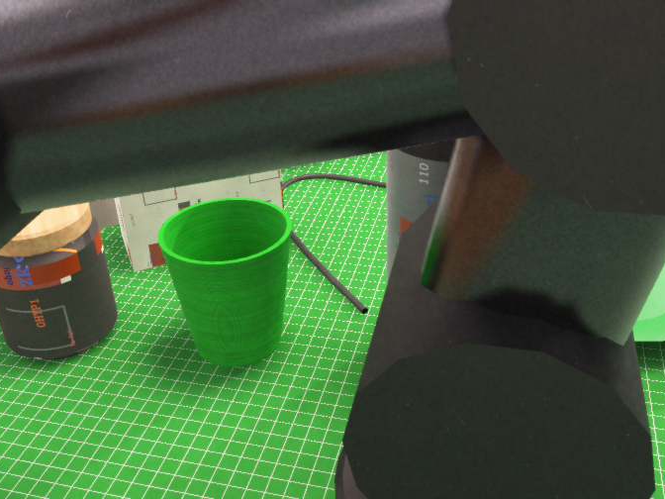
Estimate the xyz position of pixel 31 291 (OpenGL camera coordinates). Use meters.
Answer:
(-0.187, -0.026, -0.465)

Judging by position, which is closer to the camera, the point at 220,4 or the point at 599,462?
the point at 220,4

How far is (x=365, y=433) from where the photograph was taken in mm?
283

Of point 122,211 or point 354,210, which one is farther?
point 354,210

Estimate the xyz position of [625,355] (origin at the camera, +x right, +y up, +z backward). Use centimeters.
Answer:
(10.4, -3.8, -27.8)

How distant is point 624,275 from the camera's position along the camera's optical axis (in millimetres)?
252

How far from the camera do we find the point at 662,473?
40.5 cm

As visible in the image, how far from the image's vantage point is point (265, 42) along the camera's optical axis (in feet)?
0.70

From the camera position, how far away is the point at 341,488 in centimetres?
35.8

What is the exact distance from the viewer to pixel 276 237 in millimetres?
495

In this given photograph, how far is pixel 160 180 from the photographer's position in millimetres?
248

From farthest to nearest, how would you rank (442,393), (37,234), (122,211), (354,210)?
1. (354,210)
2. (122,211)
3. (37,234)
4. (442,393)

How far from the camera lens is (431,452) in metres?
0.28

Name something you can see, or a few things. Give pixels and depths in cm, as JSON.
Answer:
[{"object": "cup", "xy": [230, 291], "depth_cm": 44.7}, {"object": "jar", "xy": [53, 285], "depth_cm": 46.7}]

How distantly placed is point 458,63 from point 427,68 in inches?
0.44

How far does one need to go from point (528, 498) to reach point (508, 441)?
0.093ft

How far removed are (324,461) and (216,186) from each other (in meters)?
0.25

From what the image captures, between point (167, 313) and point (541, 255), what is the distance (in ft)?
1.14
